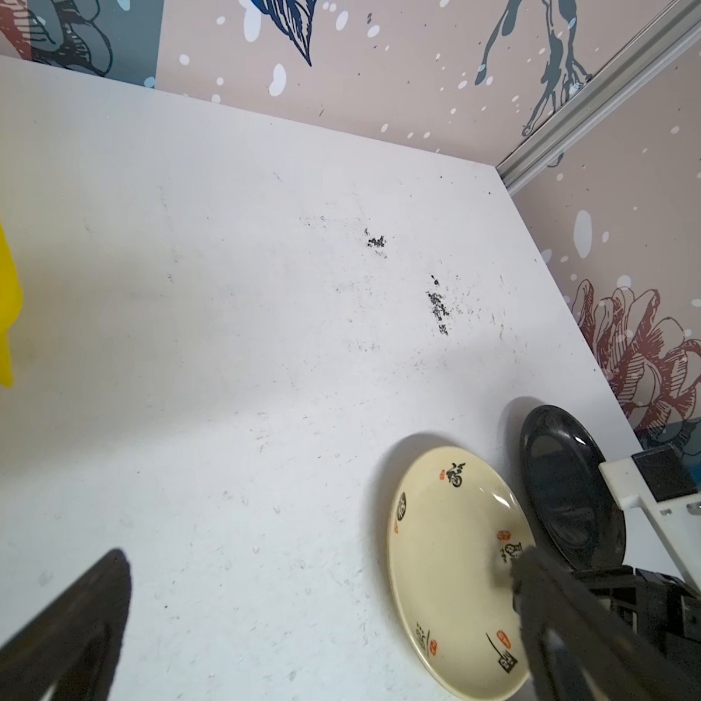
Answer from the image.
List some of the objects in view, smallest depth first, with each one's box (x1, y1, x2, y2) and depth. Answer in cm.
cream oval plate: [386, 447, 534, 701]; 31.0 cm
black oval plate: [520, 405, 626, 570]; 39.2 cm

